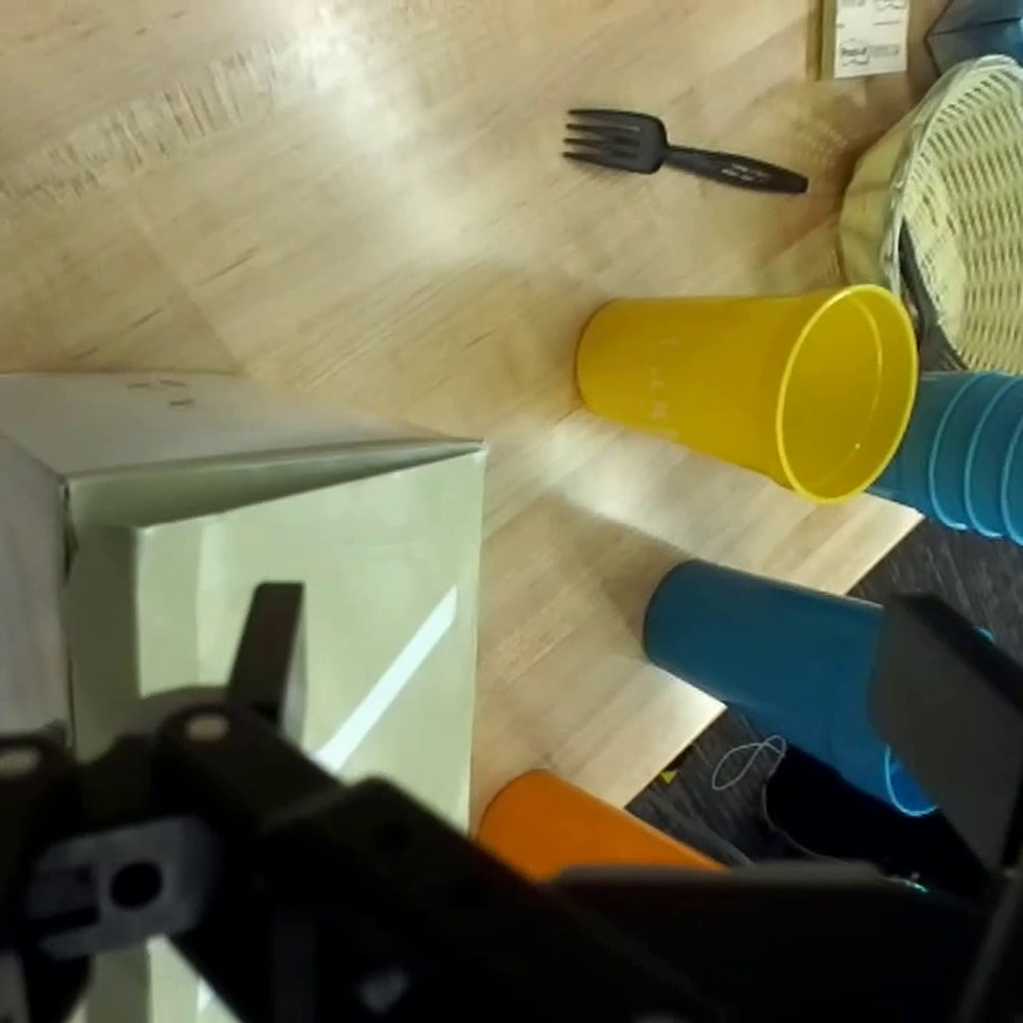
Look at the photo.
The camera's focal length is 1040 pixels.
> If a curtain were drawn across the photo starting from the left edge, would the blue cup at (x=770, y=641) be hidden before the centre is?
no
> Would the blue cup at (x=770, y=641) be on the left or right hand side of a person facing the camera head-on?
left
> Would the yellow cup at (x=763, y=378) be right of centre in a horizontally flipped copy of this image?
no
